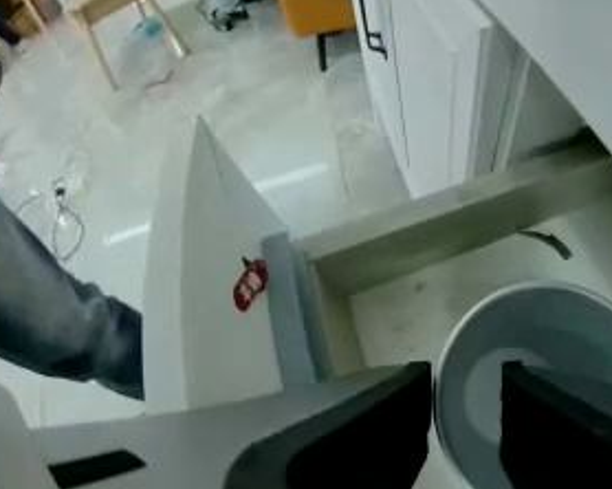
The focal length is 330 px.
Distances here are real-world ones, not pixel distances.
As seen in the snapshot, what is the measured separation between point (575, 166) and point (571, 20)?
0.104m

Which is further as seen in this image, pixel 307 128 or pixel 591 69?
pixel 307 128

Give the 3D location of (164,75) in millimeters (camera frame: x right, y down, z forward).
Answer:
(-699, -724, 1501)

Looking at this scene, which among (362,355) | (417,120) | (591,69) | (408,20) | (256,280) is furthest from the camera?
(417,120)

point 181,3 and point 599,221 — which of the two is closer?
point 599,221

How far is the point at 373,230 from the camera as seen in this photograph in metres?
0.157

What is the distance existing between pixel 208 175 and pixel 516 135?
0.476 ft

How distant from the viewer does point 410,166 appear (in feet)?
1.657

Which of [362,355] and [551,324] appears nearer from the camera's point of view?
[551,324]

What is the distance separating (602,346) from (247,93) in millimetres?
1326

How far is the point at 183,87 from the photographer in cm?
140.9

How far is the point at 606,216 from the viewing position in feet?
0.498

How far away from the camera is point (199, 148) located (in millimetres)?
128

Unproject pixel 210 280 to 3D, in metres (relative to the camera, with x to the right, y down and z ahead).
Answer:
(-0.030, 0.011, 0.112)

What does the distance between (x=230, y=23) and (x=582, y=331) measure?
1.866 m

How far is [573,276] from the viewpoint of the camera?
154 mm

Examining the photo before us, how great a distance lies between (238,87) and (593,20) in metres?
1.374

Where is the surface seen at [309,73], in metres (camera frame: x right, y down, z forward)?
(-0.024, -0.611, 1.159)

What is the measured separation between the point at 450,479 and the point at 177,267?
17.2 centimetres

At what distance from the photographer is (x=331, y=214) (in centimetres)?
87.6

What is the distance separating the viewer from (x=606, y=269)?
14.5cm

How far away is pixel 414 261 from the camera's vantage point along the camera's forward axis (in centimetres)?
18.5

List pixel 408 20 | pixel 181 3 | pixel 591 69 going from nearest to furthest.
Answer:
1. pixel 591 69
2. pixel 408 20
3. pixel 181 3
